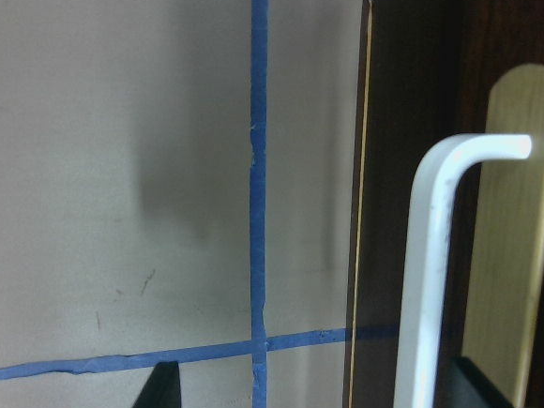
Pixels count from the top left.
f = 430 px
How far from the camera would you say the white bar handle near x=424, y=296 is?
6.3 inches.
Now find how far the white bar handle near x=424, y=296 is from pixel x=345, y=141.
5.7 inches.
Check if pixel x=497, y=173 is closer to camera than pixel x=134, y=154. Answer yes or no.
Yes.
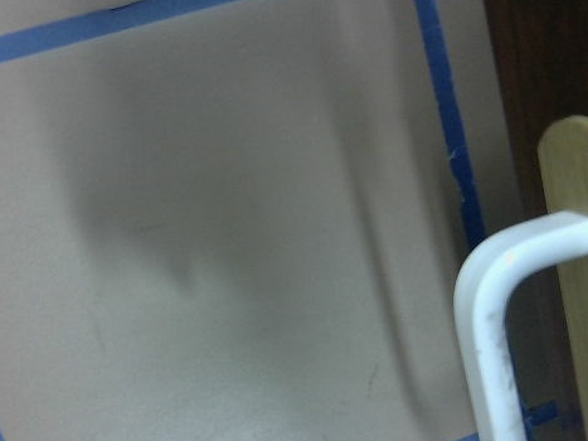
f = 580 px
How far from the camera would you say the white bent handle near x=501, y=359 is?
6.5 inches.
Now find how far pixel x=335, y=434 is from the white bent handle near x=501, y=359.
5.6 inches.
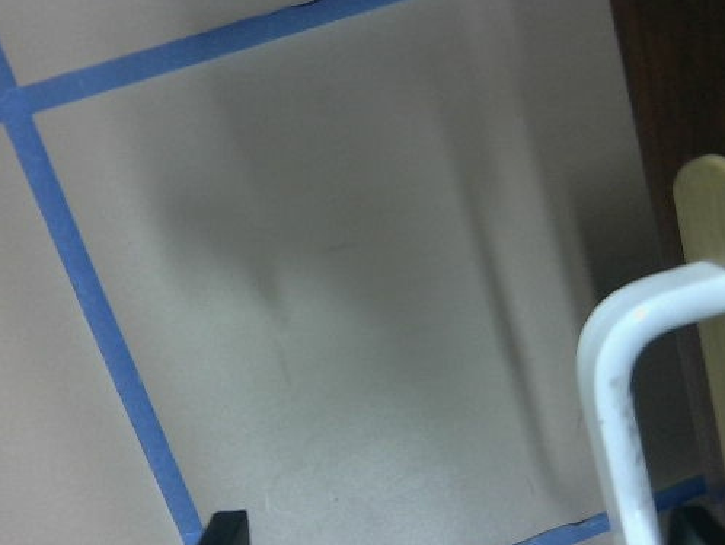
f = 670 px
How far from the camera would you say the white bent handle near x=631, y=410 is?
5.4 inches.
Now find how far pixel x=533, y=159 is from the white bent handle near x=631, y=410.
6.0 inches.
